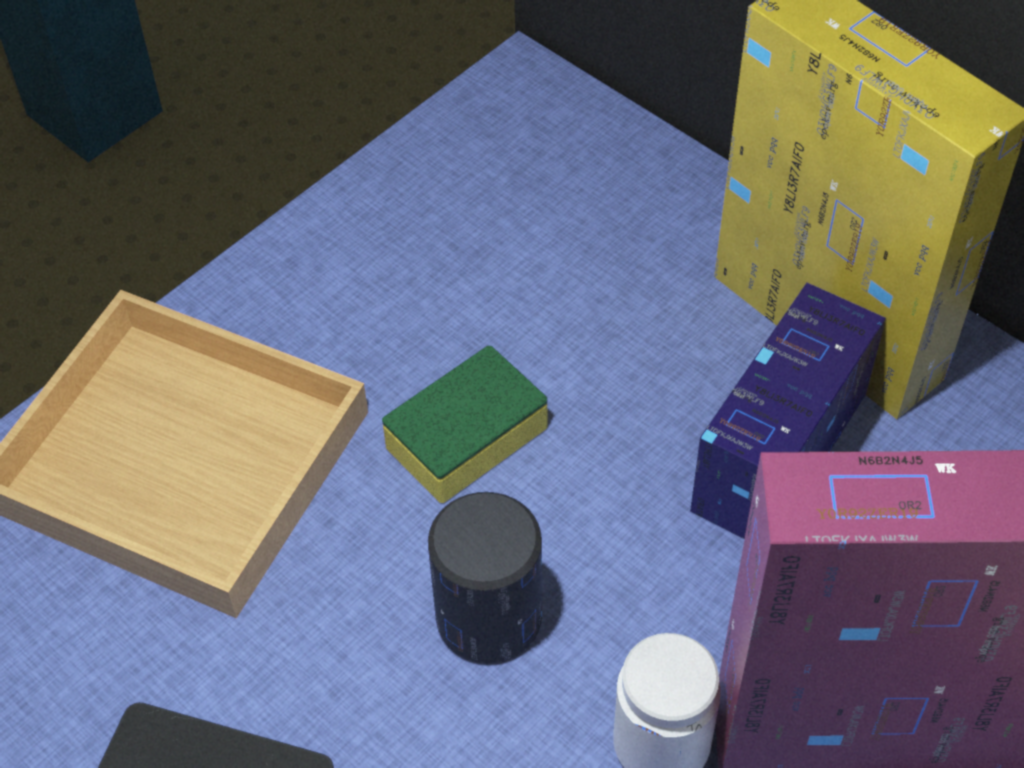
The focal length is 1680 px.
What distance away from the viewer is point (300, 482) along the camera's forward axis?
3.926 feet

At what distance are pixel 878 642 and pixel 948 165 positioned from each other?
316 millimetres

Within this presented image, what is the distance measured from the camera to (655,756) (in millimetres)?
1055

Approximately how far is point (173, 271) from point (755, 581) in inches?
67.00

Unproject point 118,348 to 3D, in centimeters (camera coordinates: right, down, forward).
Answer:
(-30.8, -2.8, 131.3)

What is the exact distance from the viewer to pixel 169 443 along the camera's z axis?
125.9cm

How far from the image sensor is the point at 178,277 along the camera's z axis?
8.075ft

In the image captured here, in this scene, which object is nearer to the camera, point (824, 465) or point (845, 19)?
point (824, 465)

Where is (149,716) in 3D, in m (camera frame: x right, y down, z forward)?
(-0.243, 0.222, 1.122)

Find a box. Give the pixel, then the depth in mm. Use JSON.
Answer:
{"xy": [864, 181], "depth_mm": 1134}

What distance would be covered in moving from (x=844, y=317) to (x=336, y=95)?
1.622 metres

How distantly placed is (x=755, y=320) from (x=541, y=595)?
0.321 metres

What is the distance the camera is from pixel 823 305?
120.8 centimetres

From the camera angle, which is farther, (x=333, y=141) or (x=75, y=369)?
(x=333, y=141)

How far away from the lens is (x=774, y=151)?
119.3 cm

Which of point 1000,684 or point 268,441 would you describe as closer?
point 1000,684

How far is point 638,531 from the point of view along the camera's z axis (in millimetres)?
1211

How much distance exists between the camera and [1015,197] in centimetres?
122.6
